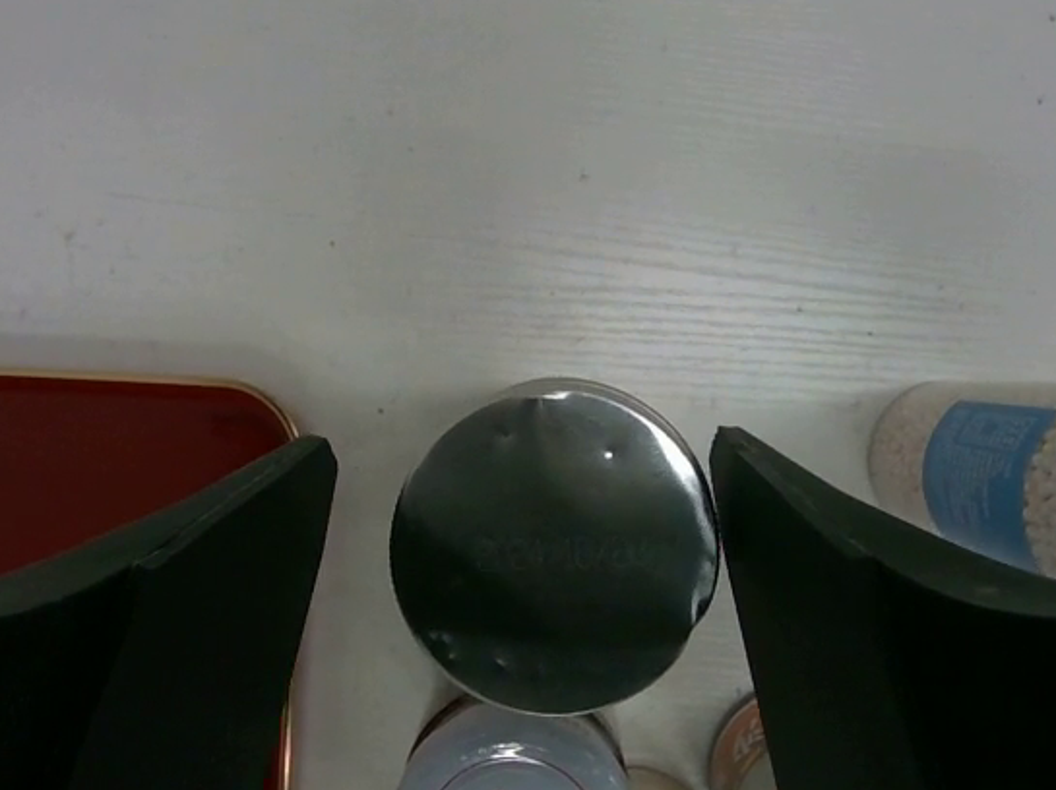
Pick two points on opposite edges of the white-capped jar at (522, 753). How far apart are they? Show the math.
Real size ~ 5.3 cm
Edge pixels: (411, 753), (619, 753)
Size in the image = 619 - 411 = 208 px
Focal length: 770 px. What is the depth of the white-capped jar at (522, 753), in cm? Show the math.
Depth = focal length * real size / size in the image = 770 * 5.3 / 208 = 19.6 cm
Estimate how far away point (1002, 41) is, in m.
0.286
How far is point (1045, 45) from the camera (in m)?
0.286
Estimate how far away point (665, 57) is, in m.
0.286
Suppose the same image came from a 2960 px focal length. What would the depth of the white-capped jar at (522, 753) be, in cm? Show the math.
Depth = focal length * real size / size in the image = 2960 * 5.3 / 208 = 75.4 cm
